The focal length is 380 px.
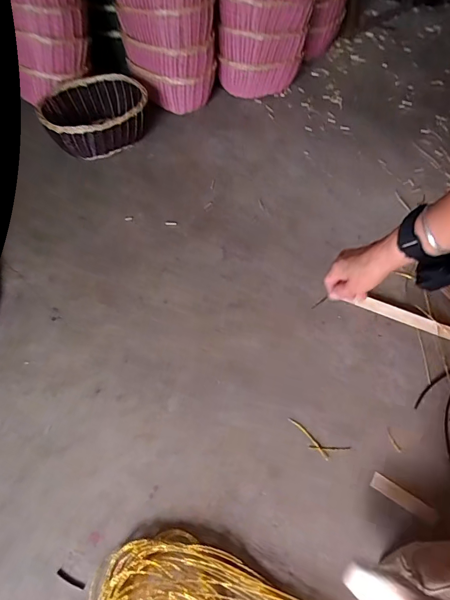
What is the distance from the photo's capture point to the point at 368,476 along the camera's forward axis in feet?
3.05

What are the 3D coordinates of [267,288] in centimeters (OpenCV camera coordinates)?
(14.0, -3.7, 125.2)

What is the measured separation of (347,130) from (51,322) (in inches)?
60.47

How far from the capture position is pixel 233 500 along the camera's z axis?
89.7 centimetres

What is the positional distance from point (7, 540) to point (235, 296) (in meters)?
0.83

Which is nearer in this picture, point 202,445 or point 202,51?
point 202,445

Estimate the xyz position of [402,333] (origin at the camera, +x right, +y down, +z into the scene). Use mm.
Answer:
(539, 103, 1168)

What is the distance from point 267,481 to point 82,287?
0.78m

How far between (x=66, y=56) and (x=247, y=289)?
1.20 m

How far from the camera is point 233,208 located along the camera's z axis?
4.808 feet

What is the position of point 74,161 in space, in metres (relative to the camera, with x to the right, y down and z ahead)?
(-0.585, -0.539, 1.491)

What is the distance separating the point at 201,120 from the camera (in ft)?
5.88

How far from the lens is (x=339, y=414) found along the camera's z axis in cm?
101.4

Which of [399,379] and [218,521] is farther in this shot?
[399,379]

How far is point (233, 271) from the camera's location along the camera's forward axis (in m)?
1.27

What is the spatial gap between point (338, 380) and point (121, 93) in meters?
1.44

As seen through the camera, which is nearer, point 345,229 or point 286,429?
point 286,429

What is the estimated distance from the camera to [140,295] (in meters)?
1.21

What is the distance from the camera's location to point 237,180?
1.51 m

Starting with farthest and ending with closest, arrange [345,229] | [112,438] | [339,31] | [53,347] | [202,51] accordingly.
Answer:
[339,31] > [202,51] > [345,229] > [53,347] > [112,438]

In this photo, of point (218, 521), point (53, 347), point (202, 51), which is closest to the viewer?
point (218, 521)

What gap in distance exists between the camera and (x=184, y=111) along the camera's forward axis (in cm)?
179.1

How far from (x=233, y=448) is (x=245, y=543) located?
0.663 ft
